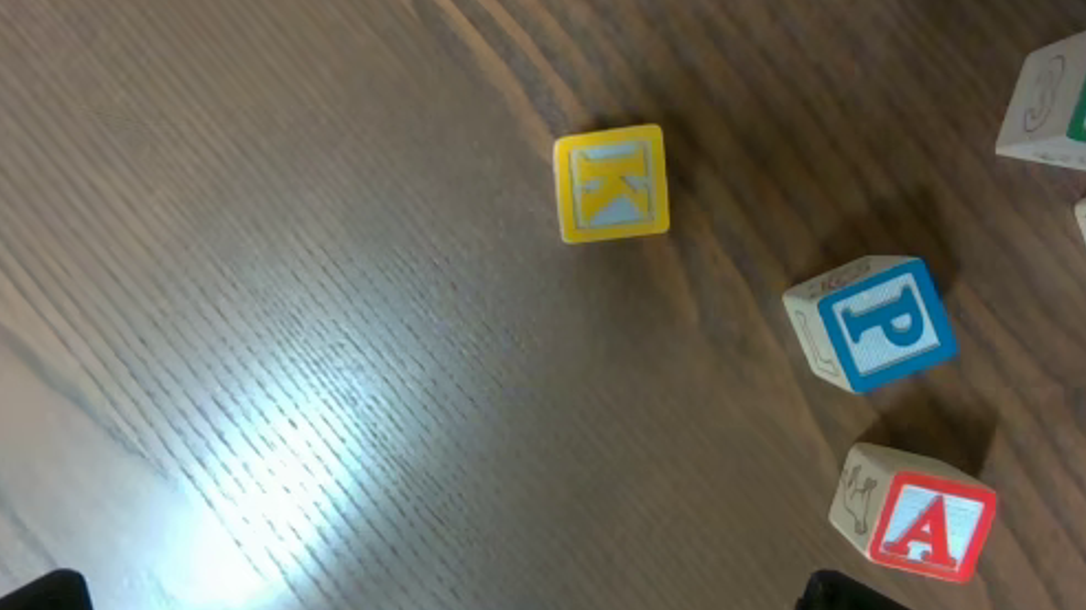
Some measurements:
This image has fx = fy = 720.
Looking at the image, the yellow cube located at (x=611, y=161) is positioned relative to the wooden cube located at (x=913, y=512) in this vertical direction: up.
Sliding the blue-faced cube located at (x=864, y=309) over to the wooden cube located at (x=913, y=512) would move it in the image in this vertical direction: down.
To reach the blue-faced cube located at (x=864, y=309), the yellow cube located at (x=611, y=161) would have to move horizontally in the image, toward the right.
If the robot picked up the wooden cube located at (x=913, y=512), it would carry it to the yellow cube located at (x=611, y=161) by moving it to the left in the frame.
